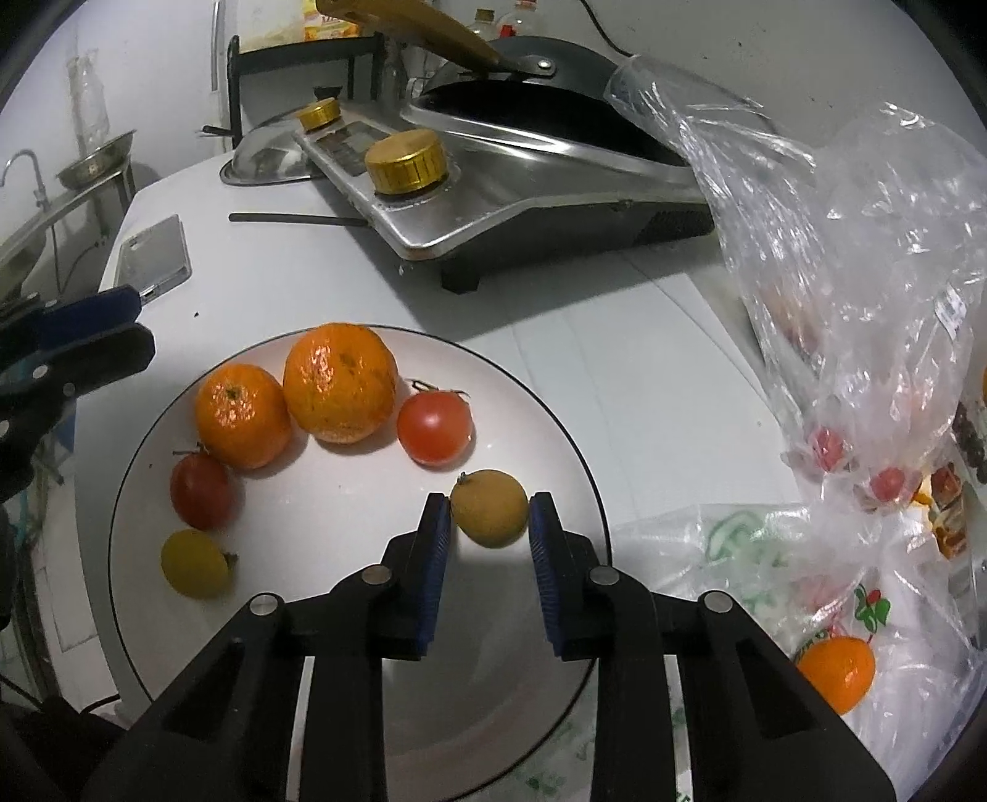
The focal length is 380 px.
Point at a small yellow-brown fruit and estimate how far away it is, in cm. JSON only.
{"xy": [491, 522], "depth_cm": 11.3}
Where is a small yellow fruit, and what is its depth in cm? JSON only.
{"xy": [196, 562], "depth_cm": 8.9}
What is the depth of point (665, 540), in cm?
13.3
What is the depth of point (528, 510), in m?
0.12
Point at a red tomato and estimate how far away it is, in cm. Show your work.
Position in the image: (435, 426)
Edge pixels: (397, 418), (475, 437)
Apparent size = √((475 − 397)² + (437 − 418)²) = 80 px
Real size ≈ 3.0 cm
Distance = focal length × real size / apparent size = 380 × 3.0 / 80 = 14.2 cm
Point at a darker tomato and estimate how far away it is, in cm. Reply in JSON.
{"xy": [201, 491], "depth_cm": 10.3}
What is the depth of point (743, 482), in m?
0.17
